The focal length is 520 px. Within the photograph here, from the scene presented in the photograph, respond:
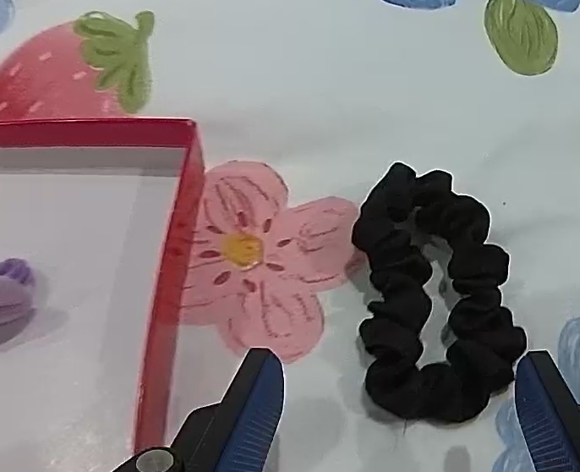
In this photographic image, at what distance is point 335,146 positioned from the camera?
214 mm

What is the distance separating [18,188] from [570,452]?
22.4cm

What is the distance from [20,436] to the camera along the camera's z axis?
16.0 cm

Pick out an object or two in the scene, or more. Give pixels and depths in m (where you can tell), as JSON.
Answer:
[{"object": "black scrunchie", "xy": [435, 295]}, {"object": "red-rimmed box", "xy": [185, 212], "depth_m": 0.183}]

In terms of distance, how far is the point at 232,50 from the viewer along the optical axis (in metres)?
0.237

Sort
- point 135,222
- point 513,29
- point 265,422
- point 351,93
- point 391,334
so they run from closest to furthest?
point 265,422
point 391,334
point 135,222
point 351,93
point 513,29

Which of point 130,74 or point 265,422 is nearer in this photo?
point 265,422

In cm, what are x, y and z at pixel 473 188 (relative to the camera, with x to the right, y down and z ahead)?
(7.5, -2.0, 20.5)

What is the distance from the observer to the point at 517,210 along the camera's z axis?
20.1 cm

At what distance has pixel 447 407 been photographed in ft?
0.521

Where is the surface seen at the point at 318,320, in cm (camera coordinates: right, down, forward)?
(0.9, 2.9, 18.1)

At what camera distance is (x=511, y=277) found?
187 millimetres

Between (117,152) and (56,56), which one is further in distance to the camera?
(56,56)

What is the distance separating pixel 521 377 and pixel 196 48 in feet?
0.663

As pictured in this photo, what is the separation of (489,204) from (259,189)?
93 mm

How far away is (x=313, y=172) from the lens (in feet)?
0.686

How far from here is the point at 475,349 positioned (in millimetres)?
159

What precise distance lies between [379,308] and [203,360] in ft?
0.205
